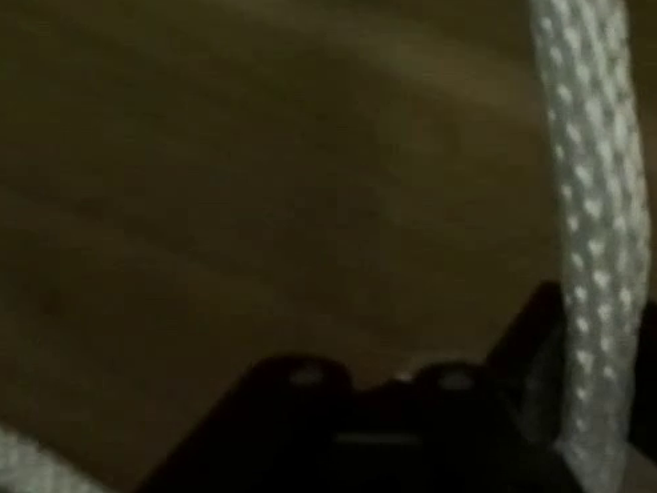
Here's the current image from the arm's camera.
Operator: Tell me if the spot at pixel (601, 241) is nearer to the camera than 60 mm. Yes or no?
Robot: no
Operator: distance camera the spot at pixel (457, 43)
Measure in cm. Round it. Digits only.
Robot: 21
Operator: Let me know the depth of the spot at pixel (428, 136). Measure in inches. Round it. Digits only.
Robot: 9
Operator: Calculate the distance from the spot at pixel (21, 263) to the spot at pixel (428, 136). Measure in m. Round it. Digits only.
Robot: 0.11
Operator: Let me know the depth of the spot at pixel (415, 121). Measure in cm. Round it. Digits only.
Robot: 22
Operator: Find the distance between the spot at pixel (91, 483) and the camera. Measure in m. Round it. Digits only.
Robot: 0.28
